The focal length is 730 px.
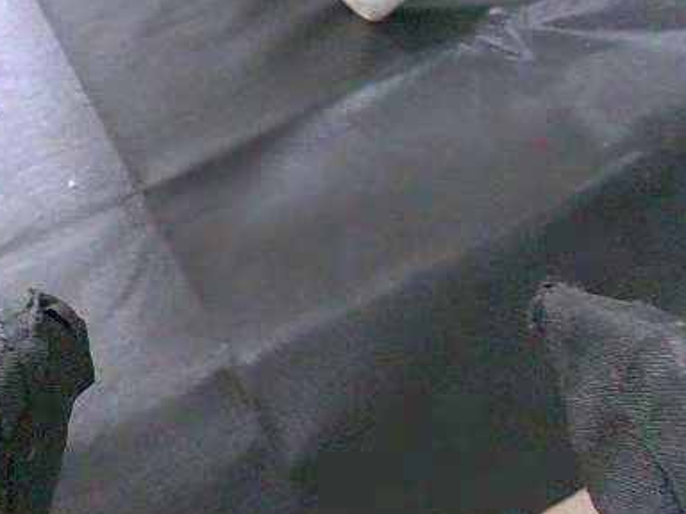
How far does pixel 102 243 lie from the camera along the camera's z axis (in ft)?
0.89

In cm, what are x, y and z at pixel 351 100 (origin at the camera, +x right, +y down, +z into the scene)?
(0.3, -6.5, 30.1)

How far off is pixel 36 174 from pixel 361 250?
5.37 inches

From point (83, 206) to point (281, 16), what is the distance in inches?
4.92

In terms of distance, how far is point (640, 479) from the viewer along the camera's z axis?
0.267 ft

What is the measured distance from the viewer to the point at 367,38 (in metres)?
0.32

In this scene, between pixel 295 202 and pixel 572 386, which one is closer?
pixel 572 386

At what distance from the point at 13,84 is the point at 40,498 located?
27.1 centimetres

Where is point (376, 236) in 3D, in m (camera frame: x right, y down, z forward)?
(0.012, -0.008, 0.274)

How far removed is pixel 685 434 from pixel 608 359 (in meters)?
0.02

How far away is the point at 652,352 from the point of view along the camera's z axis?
0.268 ft

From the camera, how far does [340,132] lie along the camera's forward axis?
29.4 centimetres

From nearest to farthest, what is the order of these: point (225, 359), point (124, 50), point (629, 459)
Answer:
point (629, 459)
point (225, 359)
point (124, 50)

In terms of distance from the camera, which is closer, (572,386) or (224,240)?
(572,386)

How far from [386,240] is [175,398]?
0.10m

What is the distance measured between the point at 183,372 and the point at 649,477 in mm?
197

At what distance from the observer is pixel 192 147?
293 millimetres

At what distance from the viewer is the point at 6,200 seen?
10.99 inches

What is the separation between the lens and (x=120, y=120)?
29.9 cm

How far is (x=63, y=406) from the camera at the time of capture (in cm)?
9.2

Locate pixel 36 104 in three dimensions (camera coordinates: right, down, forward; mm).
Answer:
(-133, -66, 301)

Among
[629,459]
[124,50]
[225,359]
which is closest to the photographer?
[629,459]

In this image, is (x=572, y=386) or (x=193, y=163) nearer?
(x=572, y=386)
